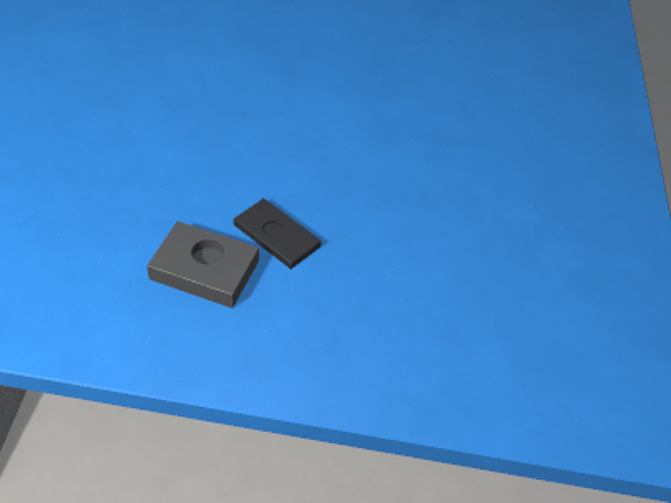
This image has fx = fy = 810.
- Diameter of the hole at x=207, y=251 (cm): 3
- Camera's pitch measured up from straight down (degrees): 41
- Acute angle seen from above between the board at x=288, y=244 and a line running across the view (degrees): 42
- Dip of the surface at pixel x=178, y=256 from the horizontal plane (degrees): 0
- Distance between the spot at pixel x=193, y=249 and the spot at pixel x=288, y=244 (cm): 10
